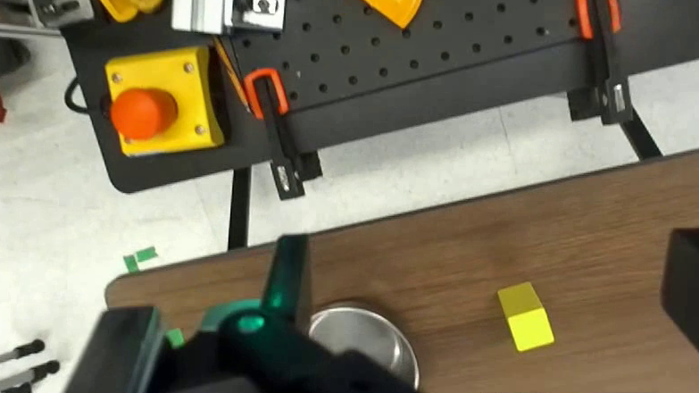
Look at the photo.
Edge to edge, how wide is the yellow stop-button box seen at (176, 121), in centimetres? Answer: 7.3 cm
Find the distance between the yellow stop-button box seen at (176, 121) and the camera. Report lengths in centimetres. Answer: 50.2 cm
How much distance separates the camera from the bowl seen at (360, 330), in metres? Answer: 0.588 m
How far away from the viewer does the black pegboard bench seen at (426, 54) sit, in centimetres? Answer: 51.9 cm
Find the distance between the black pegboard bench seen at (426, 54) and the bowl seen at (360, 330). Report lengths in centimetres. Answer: 24.9 cm
